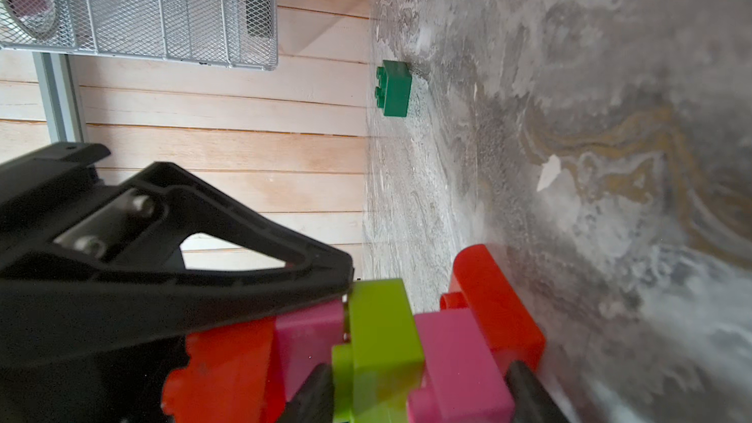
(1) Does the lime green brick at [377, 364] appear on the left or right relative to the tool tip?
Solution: left
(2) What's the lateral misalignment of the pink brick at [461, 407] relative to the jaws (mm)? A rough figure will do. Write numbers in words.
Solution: nine millimetres right
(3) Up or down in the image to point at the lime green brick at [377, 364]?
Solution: up
